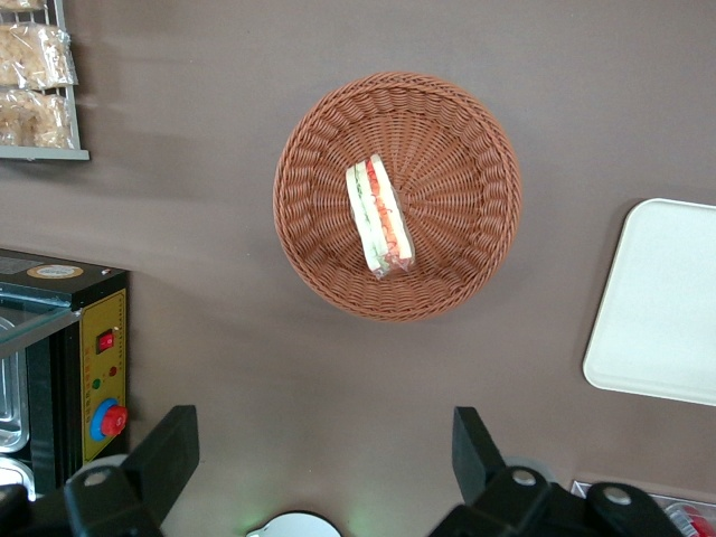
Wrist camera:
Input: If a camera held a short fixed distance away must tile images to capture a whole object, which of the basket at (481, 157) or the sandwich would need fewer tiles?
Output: The sandwich
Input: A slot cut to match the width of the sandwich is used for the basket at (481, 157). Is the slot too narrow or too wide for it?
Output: Too narrow
